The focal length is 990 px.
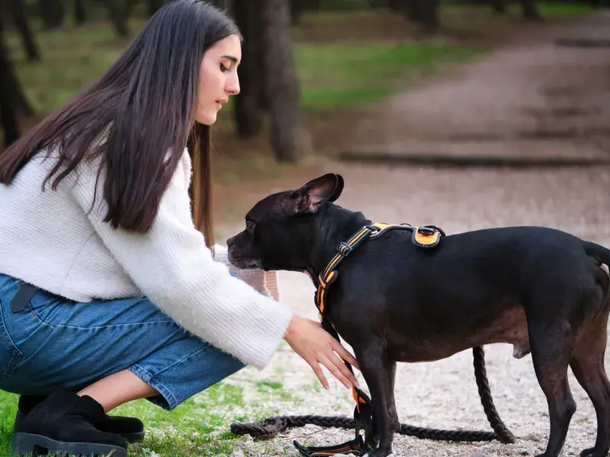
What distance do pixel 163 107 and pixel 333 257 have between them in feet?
2.83

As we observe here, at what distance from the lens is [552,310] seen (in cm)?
338

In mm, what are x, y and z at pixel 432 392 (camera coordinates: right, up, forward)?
(682, -878, 5283)

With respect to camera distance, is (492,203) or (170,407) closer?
(170,407)

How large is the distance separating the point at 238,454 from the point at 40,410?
0.83 metres

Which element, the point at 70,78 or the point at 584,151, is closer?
the point at 584,151

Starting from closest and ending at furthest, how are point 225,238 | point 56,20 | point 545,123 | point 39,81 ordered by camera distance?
point 225,238, point 545,123, point 39,81, point 56,20

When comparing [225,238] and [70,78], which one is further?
[70,78]

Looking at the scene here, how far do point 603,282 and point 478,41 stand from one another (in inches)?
1198

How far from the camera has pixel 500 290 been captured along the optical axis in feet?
11.5

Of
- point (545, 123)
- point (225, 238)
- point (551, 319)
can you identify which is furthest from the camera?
point (545, 123)

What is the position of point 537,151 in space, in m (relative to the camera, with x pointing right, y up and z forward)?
(3.55, 1.18, 15.12)

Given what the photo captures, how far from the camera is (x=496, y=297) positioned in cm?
351

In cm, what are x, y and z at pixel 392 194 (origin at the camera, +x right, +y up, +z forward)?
(111, 43, 1262)

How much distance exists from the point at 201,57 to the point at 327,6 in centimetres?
4304

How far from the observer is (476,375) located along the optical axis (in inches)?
161

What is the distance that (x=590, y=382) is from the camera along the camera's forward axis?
3769 millimetres

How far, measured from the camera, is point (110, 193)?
11.6ft

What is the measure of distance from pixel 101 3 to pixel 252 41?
34.3 m

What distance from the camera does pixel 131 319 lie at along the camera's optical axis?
372 centimetres

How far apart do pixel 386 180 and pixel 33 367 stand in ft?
34.7

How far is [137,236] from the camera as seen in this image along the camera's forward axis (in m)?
3.55

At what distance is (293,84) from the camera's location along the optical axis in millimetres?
15890
